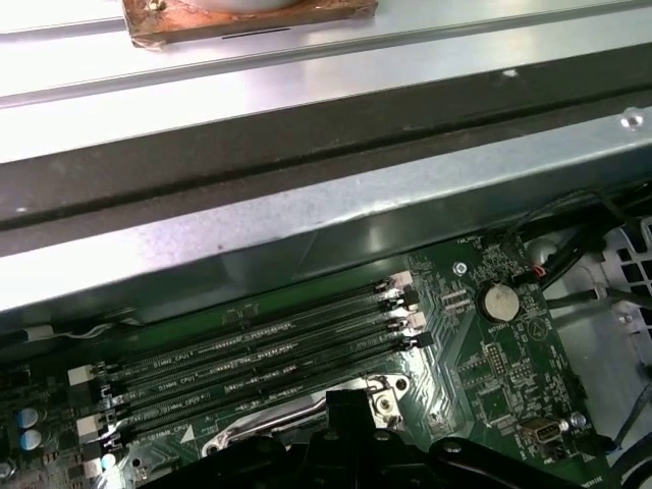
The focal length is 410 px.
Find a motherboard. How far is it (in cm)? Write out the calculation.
Location: (440, 328)
Edge pixels: (21, 363), (567, 361)
Size in pixels = sqrt((567 - 21)**2 + (363 - 361)**2) = 546 px
Physical size ~ 27.1 cm
Depth = focal length * physical size / size in pixels = 410 * 27.1 / 546 = 20.3 cm
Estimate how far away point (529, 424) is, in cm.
20.6
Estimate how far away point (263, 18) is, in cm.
25.0
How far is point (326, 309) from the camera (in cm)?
20.2
